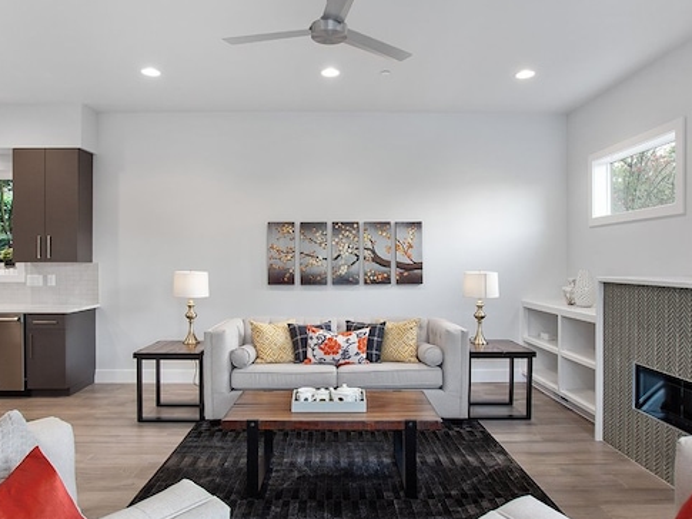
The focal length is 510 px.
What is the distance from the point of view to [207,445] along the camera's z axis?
3.60 metres

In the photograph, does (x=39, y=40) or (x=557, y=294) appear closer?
(x=39, y=40)

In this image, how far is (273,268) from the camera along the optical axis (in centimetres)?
541

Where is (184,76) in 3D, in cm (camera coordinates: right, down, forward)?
(-137, -155, 438)

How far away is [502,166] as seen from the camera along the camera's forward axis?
18.3ft

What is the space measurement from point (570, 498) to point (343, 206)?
3515 mm

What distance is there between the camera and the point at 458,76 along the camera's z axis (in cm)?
444

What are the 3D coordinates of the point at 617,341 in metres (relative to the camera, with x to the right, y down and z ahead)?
(1.89, 0.57, 3.58)

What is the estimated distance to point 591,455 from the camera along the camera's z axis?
345 centimetres

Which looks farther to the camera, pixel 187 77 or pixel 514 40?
pixel 187 77

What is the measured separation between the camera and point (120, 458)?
11.0 ft

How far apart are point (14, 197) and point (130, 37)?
2.51m

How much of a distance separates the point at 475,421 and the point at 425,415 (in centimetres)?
146

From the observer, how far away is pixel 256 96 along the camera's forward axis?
4930 mm

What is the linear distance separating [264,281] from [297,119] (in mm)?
1766

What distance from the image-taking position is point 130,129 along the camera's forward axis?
5438 mm

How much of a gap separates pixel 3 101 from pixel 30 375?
8.77 feet

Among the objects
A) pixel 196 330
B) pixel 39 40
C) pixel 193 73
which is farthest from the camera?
pixel 196 330

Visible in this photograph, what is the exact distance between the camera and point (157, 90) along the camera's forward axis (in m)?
4.72

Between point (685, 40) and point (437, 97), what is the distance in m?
1.99

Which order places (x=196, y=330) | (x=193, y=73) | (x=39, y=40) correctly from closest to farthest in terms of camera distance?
(x=39, y=40) < (x=193, y=73) < (x=196, y=330)

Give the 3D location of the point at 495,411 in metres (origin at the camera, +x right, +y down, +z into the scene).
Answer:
(1.30, 1.32, 4.42)

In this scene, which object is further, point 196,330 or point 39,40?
point 196,330
